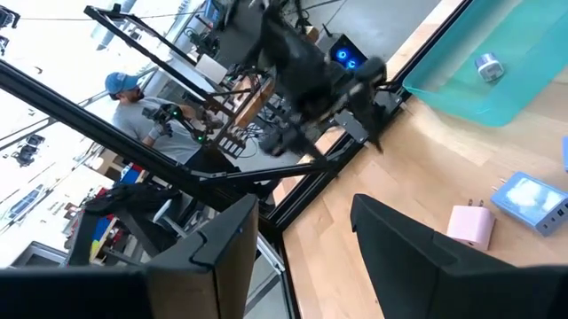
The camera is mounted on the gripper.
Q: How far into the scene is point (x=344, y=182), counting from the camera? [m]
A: 0.618 meters
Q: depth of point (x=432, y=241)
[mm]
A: 68 millimeters
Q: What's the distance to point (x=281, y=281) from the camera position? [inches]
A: 23.4 inches
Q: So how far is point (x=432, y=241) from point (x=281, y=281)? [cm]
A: 57.9 centimeters
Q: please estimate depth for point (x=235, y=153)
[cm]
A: 207.0 centimeters
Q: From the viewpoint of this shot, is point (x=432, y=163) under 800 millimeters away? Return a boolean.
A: true
